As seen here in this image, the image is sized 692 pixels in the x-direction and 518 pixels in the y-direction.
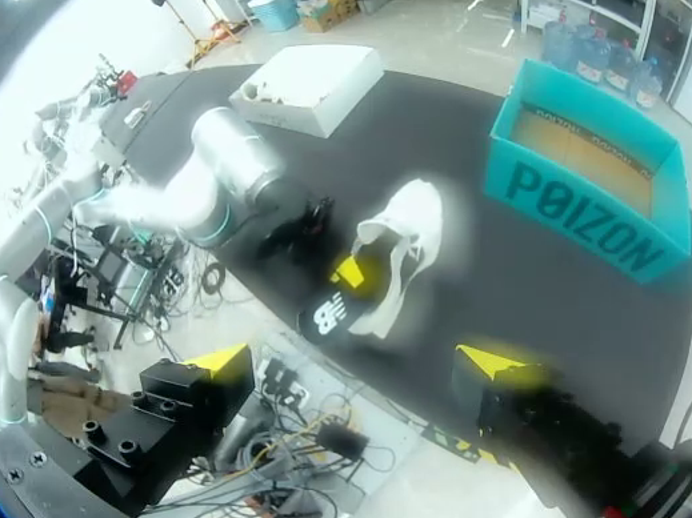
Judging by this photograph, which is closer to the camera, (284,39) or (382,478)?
(382,478)

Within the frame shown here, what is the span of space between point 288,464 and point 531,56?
3173 millimetres

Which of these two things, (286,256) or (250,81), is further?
(250,81)

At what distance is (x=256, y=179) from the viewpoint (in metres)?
0.370

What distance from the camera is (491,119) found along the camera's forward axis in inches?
20.72

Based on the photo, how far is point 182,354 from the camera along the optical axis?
1.506 m

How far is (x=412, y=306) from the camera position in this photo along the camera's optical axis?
0.457 meters

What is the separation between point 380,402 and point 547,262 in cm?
86.5

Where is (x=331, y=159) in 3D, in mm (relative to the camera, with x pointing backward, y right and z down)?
(-620, -35, -230)

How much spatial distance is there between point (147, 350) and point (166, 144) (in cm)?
150.2

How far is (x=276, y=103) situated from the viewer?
62.0cm

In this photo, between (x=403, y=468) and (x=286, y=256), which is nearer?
(x=286, y=256)

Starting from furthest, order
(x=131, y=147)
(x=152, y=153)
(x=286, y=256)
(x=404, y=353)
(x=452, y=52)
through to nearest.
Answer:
1. (x=452, y=52)
2. (x=131, y=147)
3. (x=152, y=153)
4. (x=286, y=256)
5. (x=404, y=353)

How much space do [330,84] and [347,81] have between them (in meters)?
0.045

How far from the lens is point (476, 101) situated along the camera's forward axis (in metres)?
0.554

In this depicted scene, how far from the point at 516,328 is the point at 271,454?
42.73 inches

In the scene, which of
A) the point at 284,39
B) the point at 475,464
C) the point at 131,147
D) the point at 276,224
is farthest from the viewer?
the point at 284,39

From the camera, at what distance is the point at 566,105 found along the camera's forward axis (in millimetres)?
403

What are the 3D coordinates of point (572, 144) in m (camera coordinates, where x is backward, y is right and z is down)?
(-0.434, 0.501, -0.250)

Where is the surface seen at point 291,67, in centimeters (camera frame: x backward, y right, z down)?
(-68.0, -16.7, -56.3)

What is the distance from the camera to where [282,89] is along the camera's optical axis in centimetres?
63.8

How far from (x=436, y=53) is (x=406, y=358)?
7.733 feet

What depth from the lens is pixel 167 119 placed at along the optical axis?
109.9cm
